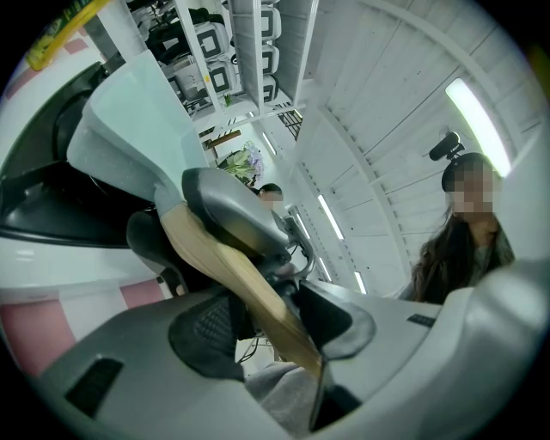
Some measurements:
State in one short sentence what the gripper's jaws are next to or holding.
A light wooden piece is between the dark pads of the gripper.

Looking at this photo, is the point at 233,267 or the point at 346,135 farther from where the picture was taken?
point at 346,135

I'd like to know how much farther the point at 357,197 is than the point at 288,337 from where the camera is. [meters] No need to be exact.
2.4

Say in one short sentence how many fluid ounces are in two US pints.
There are 32 US fluid ounces in two US pints.

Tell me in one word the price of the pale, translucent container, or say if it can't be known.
Unknown

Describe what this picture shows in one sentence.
A fisheye view from a gripper shows a wooden piece between its dark pads, a pale container, a red-and-white patterned surface, and people in a white room with long ceiling lights.

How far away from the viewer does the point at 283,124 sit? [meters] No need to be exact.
4.2

